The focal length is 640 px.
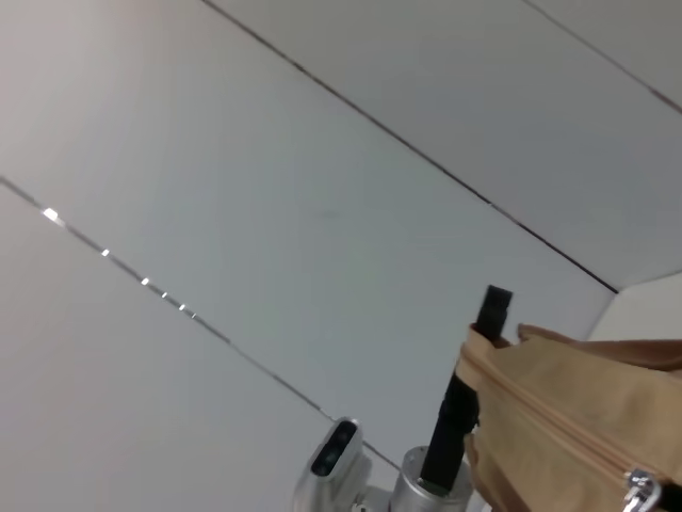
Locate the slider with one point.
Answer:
(639, 490)

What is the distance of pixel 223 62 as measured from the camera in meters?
0.987

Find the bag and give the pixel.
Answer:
(575, 449)

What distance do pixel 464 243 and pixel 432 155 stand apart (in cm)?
14.2

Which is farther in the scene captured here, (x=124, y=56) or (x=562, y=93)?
(x=124, y=56)

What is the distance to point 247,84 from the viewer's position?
0.987 meters

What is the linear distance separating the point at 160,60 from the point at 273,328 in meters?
0.440

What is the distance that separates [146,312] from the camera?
0.928 m

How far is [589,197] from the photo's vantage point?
0.923 meters

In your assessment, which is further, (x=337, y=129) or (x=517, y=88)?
(x=337, y=129)

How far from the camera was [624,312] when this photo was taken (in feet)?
2.944

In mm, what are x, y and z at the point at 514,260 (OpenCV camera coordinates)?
(251, 5, 976)

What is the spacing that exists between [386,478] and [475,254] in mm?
351

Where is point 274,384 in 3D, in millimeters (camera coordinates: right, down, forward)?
(-106, 182, 924)

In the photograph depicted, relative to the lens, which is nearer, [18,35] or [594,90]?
[594,90]

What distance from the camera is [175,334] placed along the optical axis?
36.45 inches

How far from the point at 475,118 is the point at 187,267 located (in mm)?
470

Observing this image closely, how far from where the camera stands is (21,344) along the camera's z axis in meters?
0.907

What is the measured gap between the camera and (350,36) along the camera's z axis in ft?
3.080
